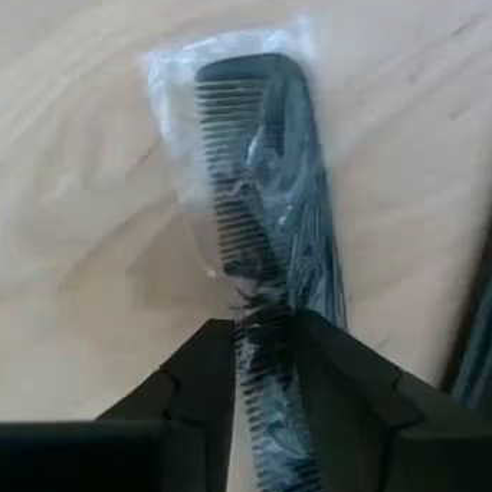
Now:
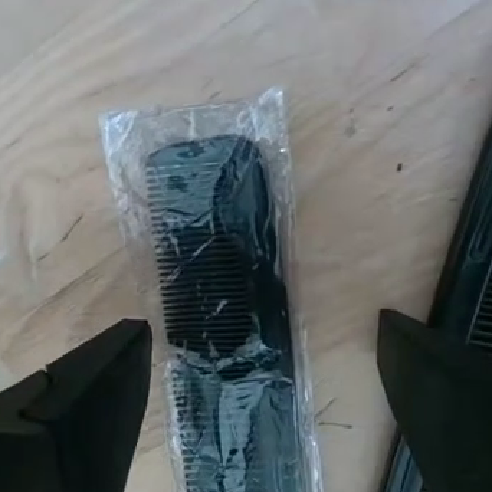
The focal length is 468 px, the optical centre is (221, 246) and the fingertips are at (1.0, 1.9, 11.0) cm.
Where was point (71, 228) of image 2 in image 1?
[139, 161]
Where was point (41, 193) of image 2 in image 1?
[108, 127]
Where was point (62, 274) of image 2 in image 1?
[127, 204]
